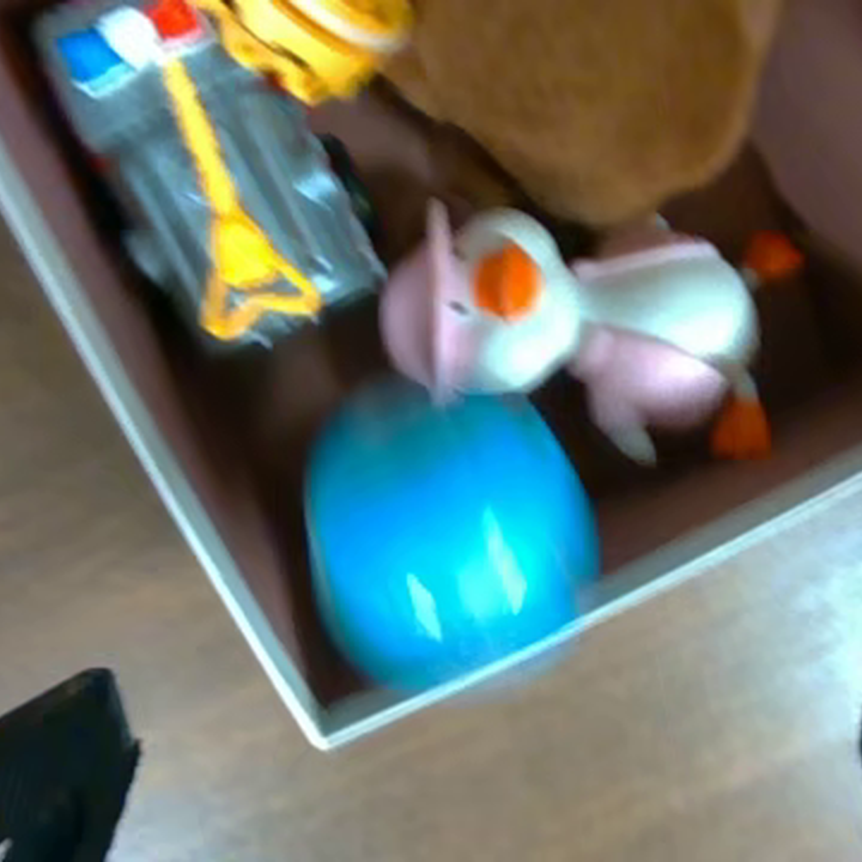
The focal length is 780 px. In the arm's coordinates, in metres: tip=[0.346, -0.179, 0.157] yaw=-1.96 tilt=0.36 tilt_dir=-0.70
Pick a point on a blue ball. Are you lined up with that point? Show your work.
Blue ball: pixel (446, 499)
Spot straight below the gripper: (459, 548)
Gap right in the image ≈ -0.003 m
Gap up in the image ≈ 0.010 m
Image right, in the arm's axes = (cos(yaw), sin(yaw)) = (cos(-1.96), sin(-1.96)) = (-0.379, -0.925)
Image up, in the arm's axes = (-sin(yaw), cos(yaw)) = (0.925, -0.379)
Move = gap right · image right + gap up · image up = -0.003 · (-0.379, -0.925) + 0.010 · (0.925, -0.379) = (0.010, -0.001) m
New position = tip + move = (0.346, -0.179) + (0.010, -0.001) = (0.356, -0.180) m
Distance to move = √(0.010² + (-0.001)²) = 0.010 m
Lined up (within 0.02 m)? 0.010 < 0.02, so yes
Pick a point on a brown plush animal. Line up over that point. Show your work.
Brown plush animal: pixel (595, 87)
Spot straight below the gripper: (459, 548)
Gap right in the image ≈ 0.032 m
Gap up in the image ≈ 0.104 m
Image right, in the arm's axes = (cos(yaw), sin(yaw)) = (cos(-1.96), sin(-1.96)) = (-0.379, -0.925)
Image up, in the arm's axes = (-sin(yaw), cos(yaw)) = (0.925, -0.379)
Move = gap right · image right + gap up · image up = 0.032 · (-0.379, -0.925) + 0.104 · (0.925, -0.379) = (0.084, -0.069) m
New position = tip + move = (0.346, -0.179) + (0.084, -0.069) = (0.430, -0.248) m
Distance to move = √(0.084² + (-0.069)²) = 0.109 m
Lined up before the move (within 0.02 m)? 0.109 ≥ 0.02, so no
